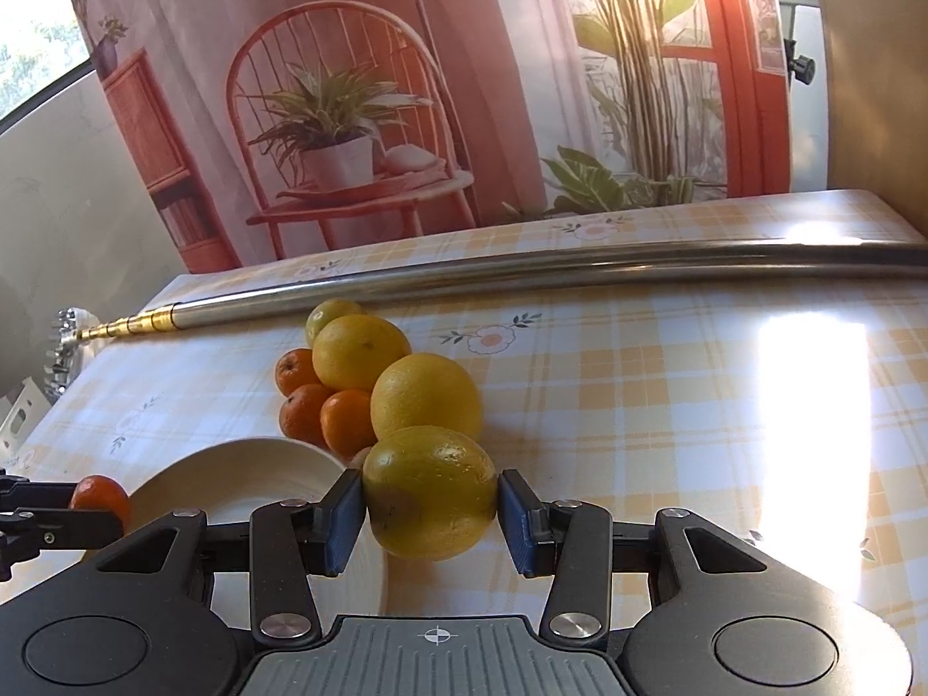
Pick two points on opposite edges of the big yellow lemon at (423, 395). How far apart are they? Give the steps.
Real size ≈ 5.1 cm
Opposite edges: (372, 395), (479, 396)
Apparent size = sqrt((479 - 372)^2 + (396 - 395)^2) = 107 px
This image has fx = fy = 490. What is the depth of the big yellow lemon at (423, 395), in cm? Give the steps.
Depth = focal length * real size / apparent size = 490 * 5.1 / 107 = 23.4 cm
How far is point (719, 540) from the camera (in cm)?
7.4
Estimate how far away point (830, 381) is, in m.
0.202
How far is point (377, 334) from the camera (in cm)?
27.6
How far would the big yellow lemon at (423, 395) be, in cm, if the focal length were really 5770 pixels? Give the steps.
Depth = focal length * real size / apparent size = 5770 * 5.1 / 107 = 275.0 cm
